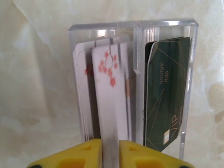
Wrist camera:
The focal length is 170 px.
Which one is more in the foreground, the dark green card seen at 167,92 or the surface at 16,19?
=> That's the dark green card seen at 167,92.
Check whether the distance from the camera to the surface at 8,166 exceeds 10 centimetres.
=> Yes.
